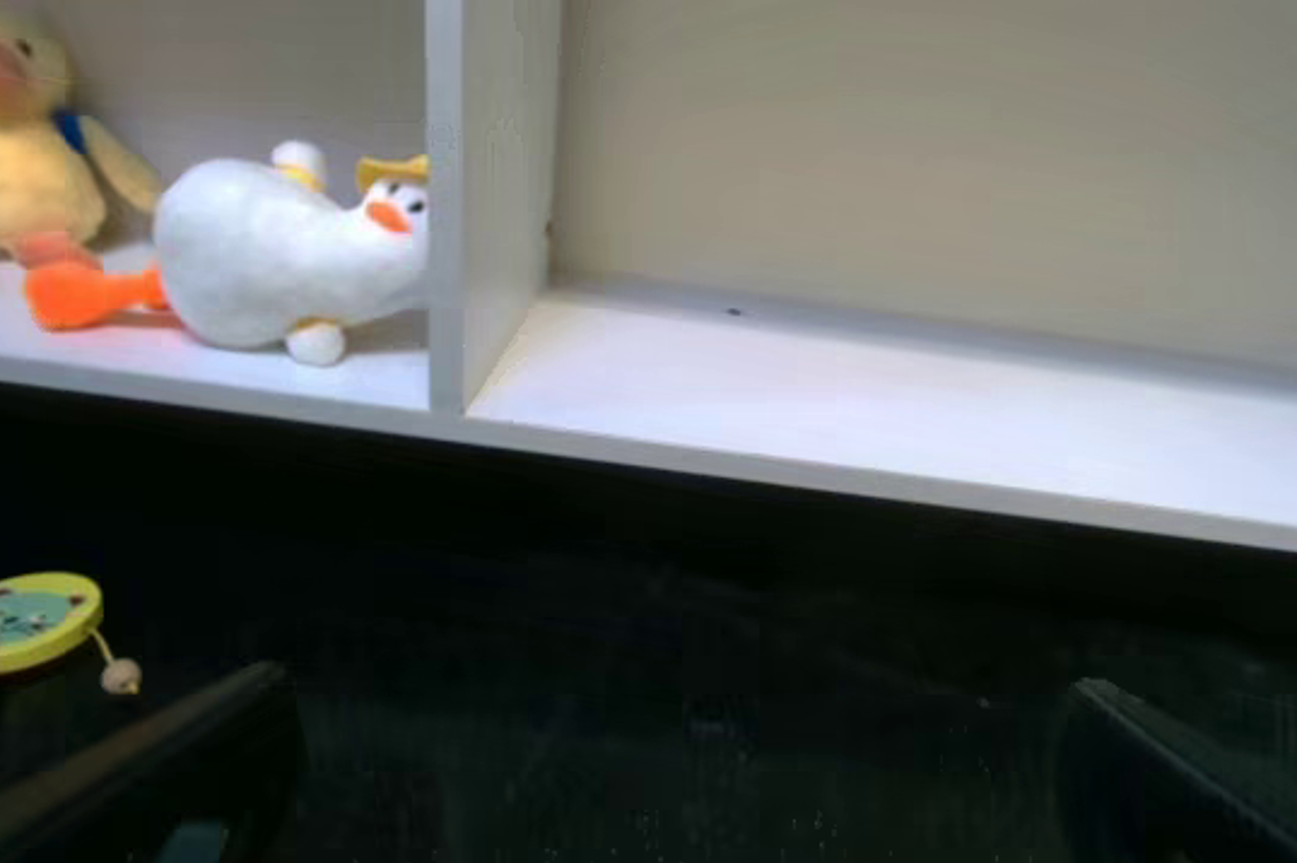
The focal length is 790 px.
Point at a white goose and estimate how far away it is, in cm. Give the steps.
Pixel: (285, 254)
Edge pixels: (218, 346), (241, 161)
Size in pixels = √((241 − 218)² + (346 − 161)²) = 186 px
Physical size ≈ 7.5 cm
Depth = focal length × physical size ÷ size in pixels = 790 × 7.5 ÷ 186 = 31.9 cm
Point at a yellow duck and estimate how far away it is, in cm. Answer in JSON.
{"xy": [8, 133], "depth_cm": 36.6}
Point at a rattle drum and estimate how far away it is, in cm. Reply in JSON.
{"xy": [13, 620], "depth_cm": 28.9}
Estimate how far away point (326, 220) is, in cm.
31.2
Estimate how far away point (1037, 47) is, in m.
0.419
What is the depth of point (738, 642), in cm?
34.3
